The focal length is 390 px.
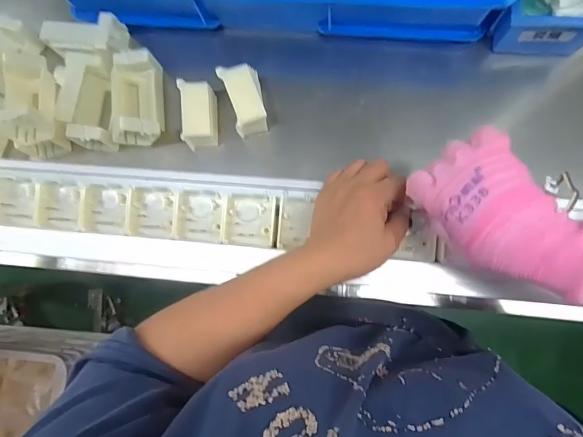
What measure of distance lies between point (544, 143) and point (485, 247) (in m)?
0.509

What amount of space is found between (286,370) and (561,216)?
21.7 cm

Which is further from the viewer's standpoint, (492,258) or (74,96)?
(74,96)

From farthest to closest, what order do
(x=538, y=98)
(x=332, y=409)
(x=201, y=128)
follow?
(x=538, y=98) → (x=201, y=128) → (x=332, y=409)

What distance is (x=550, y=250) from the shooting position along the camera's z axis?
0.262 metres

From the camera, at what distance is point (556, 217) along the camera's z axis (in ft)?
0.902

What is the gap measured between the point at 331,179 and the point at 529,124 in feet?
1.659

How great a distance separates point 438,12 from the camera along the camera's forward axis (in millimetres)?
517

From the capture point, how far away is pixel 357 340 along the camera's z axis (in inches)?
12.53

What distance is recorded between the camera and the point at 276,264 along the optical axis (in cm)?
34.0

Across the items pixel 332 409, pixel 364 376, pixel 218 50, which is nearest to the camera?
pixel 332 409

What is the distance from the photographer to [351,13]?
543 mm

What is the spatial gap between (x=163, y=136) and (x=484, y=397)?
509 millimetres

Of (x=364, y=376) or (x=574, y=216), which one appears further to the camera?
(x=574, y=216)

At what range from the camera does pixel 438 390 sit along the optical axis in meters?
0.242

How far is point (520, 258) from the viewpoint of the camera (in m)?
0.274

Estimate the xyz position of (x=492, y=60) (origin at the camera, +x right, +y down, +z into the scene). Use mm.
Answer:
(289, -226, 565)

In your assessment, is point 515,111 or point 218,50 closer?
point 218,50

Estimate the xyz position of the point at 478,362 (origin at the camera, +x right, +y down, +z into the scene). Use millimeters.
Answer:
(132, 101, 276)

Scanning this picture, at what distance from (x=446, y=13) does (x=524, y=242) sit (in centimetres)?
37.5

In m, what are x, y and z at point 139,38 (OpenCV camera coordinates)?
(-0.229, -0.271, 0.589)

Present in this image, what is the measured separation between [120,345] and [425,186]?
0.266 metres

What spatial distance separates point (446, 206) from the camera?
0.288 metres
